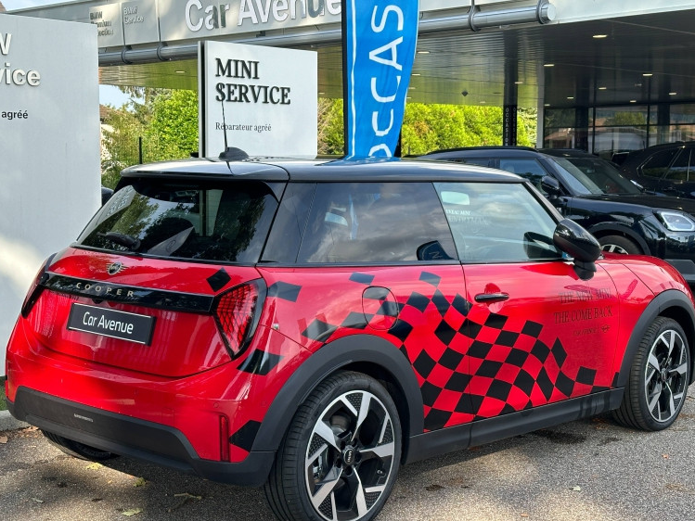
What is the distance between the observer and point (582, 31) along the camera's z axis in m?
17.3

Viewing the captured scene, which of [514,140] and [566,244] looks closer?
[566,244]

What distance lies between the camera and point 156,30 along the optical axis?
22.9 metres

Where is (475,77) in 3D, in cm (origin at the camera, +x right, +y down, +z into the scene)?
(351, -503, 2644)

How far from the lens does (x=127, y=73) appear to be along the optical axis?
93.4ft

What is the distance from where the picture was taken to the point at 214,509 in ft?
14.8

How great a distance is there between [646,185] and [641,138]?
55.4 ft

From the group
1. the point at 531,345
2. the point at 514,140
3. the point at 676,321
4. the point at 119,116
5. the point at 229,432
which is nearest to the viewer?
the point at 229,432

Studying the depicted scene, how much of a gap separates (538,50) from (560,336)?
1616 centimetres

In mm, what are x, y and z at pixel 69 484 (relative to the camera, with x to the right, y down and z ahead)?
(-1393, 1122, 4802)

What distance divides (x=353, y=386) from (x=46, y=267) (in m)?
1.60

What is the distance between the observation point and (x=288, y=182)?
13.7ft

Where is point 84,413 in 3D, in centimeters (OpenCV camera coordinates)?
(-112, 66, 411)

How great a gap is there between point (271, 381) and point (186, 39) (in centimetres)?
1979

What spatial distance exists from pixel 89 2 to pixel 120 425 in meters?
23.2

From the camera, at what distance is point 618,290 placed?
18.1ft

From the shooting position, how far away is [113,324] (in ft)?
13.4

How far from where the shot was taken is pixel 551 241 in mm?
5271

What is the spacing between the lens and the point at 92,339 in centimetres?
414

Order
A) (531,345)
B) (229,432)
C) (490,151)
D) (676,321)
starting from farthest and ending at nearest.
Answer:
(490,151) → (676,321) → (531,345) → (229,432)

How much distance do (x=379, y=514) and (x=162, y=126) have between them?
42.9 meters

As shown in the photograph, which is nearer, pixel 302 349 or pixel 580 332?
pixel 302 349

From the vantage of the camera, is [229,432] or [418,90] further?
[418,90]
